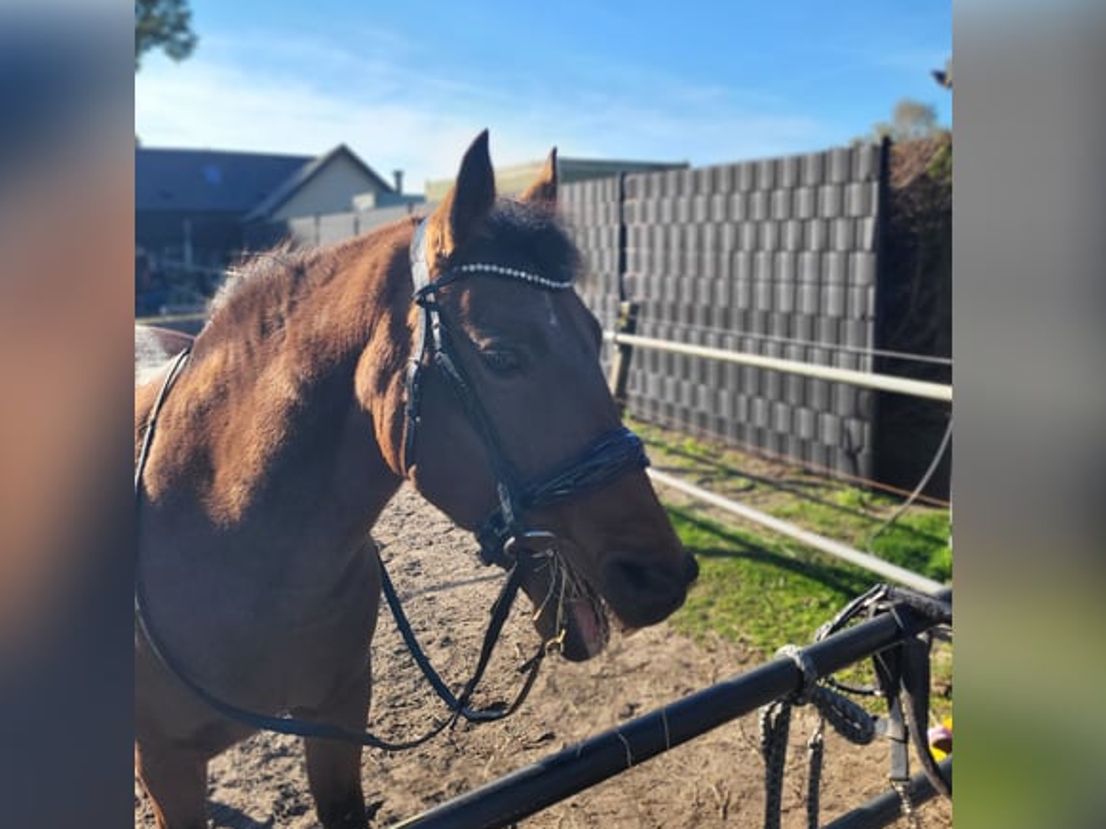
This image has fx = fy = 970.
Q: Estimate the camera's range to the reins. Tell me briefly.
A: The scene depth at the reins is 1.41 m.
